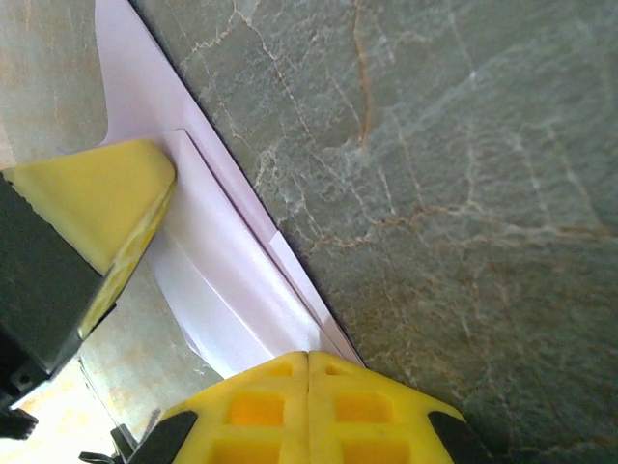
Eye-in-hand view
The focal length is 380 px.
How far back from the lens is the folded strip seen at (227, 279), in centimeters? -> It's 11.5 centimeters away.
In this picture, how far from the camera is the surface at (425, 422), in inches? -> 2.4 inches from the camera.
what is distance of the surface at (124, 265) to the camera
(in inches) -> 4.7 inches, roughly.
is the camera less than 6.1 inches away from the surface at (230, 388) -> yes
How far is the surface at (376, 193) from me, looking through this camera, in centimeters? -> It's roughly 6.5 centimeters from the lens.
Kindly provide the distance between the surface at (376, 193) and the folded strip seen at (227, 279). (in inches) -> About 2.6 inches, straight-line.
